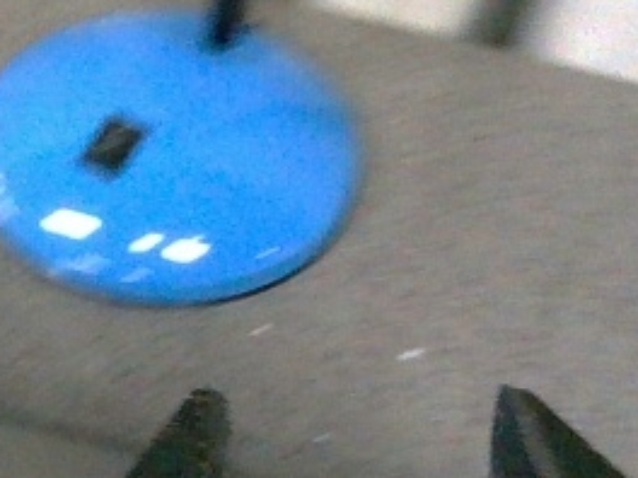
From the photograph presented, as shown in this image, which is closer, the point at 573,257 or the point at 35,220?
the point at 35,220

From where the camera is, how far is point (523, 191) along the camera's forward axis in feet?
1.214

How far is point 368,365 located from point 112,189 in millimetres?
99

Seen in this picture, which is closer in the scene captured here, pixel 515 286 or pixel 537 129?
pixel 515 286

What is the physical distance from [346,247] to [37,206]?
0.106 m

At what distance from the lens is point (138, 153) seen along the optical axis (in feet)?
1.028

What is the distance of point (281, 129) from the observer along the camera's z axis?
13.48 inches

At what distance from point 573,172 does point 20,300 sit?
215 millimetres

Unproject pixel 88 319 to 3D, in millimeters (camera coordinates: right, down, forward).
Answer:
(-73, 25, 300)

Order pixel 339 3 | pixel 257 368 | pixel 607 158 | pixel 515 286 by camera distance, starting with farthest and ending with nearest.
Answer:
pixel 339 3 → pixel 607 158 → pixel 515 286 → pixel 257 368

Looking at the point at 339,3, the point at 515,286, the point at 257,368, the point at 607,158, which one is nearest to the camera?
the point at 257,368

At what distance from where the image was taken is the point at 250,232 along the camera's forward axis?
0.315m

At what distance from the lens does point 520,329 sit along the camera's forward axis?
1.072 ft

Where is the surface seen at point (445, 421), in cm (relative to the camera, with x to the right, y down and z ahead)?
(3.8, 5.5, 29.8)

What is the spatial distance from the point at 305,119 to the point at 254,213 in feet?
0.166

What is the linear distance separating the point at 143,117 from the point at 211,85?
0.030 metres

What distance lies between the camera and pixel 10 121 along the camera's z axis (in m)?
0.331

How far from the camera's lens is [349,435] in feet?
0.950

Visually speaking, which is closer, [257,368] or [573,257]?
[257,368]

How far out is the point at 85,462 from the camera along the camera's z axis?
260mm

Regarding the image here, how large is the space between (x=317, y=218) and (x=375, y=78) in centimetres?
9.6

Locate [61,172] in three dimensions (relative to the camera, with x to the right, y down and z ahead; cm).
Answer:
(-8.4, -2.2, 31.0)

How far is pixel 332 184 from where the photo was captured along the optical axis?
34.0 cm
